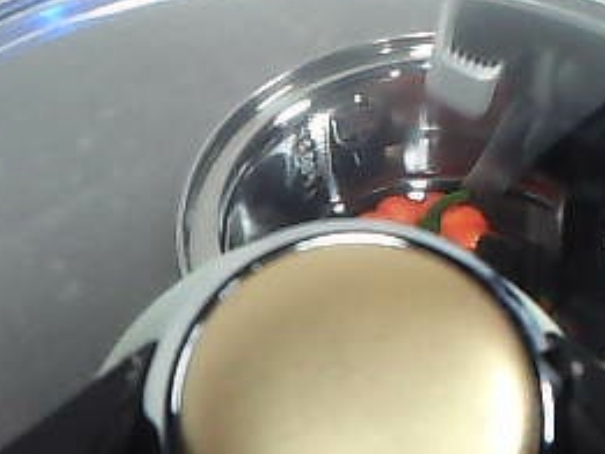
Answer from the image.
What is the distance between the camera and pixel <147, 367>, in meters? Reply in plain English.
In this image, the depth of pixel <147, 367> is roughly 0.121 meters.
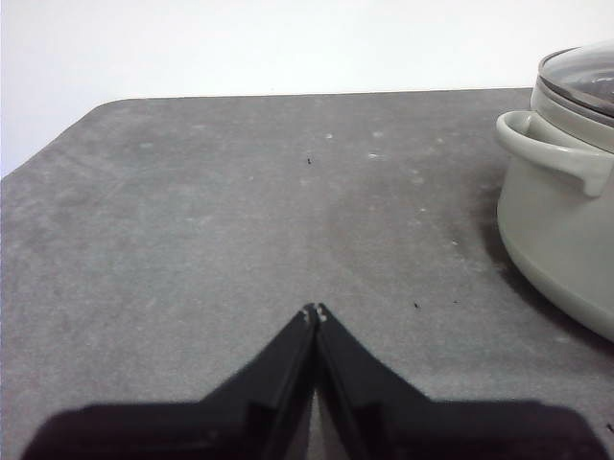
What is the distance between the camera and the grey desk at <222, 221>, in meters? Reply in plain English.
In this image, the depth of the grey desk at <222, 221> is roughly 0.402 meters.
